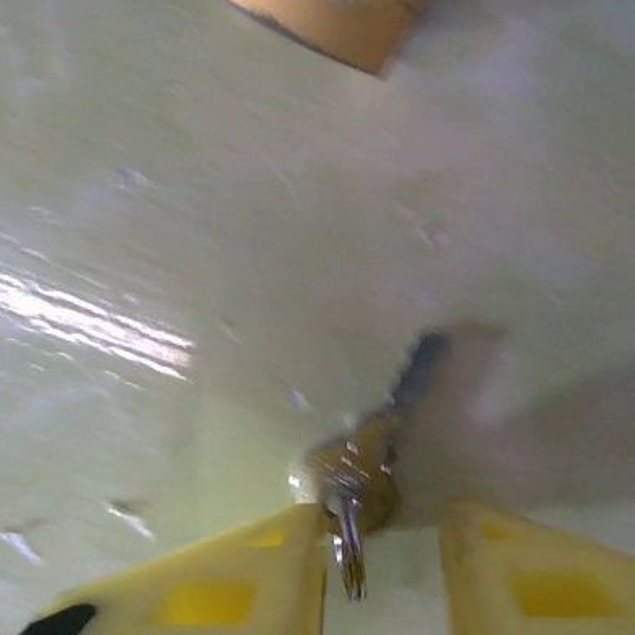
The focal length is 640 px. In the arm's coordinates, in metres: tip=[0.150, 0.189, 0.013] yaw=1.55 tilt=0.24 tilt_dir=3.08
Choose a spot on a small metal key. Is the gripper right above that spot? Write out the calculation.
Small metal key: pixel (342, 476)
Where the gripper would land: (382, 513)
Gap right in the image ~ -0.006 m
Gap up in the image ~ 0.007 m
Image right, in the arm's axes = (cos(yaw), sin(yaw)) = (cos(1.55), sin(1.55)) = (0.021, 1.000)
Image up, in the arm's axes = (-sin(yaw), cos(yaw)) = (-1.000, 0.021)
Move = gap right * image right + gap up * image up = -0.006 * (0.021, 1.000) + 0.007 * (-1.000, 0.021) = (-0.007, -0.006) m
Target = tip + move = (0.150, 0.189) + (-0.007, -0.006) = (0.143, 0.183) m
Length of the move = sqrt((-0.007)**2 + (-0.006)**2) = 0.009 m
Lined up (within 0.02 m)? 0.009 < 0.02, so yes
